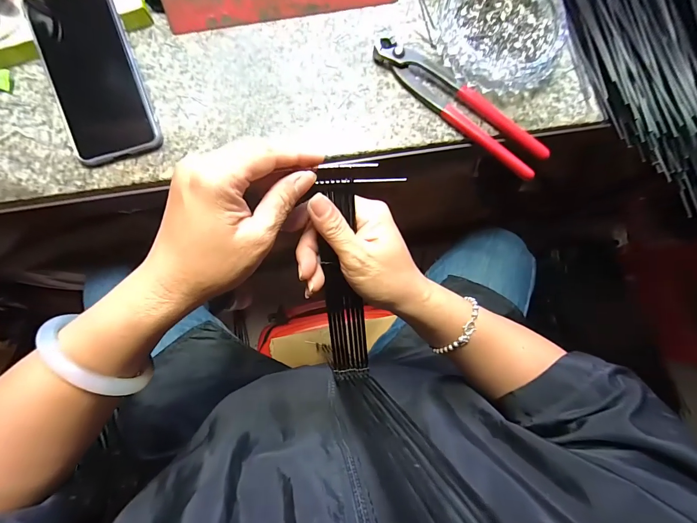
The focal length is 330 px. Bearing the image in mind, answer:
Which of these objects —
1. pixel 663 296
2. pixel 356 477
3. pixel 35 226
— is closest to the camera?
pixel 356 477

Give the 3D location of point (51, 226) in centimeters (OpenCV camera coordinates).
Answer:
(-56.0, -6.5, 63.0)

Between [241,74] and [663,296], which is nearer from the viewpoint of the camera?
[241,74]

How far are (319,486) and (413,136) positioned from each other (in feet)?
0.989

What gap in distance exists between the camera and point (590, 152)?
846 mm

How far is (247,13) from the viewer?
338mm

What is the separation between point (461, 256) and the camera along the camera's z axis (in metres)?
0.502

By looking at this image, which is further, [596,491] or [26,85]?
[26,85]

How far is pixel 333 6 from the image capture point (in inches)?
13.73

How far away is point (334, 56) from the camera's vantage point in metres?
0.341

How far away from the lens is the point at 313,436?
263 millimetres

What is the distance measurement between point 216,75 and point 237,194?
0.707 ft

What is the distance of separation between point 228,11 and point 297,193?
25.0 cm

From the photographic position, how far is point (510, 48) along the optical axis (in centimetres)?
33.7

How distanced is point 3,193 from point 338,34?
351mm

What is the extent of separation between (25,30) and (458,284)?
54.7 centimetres

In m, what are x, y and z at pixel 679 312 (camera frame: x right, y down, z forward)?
(1.070, 0.164, 1.081)

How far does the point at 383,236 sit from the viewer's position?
246mm

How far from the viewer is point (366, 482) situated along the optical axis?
0.695ft

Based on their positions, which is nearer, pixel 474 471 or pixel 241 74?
pixel 474 471

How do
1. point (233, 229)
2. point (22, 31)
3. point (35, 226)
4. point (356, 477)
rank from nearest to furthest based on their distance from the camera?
point (233, 229), point (356, 477), point (22, 31), point (35, 226)

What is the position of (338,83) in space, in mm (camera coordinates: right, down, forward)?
(-10, -179, 336)

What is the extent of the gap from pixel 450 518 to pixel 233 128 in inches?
13.61
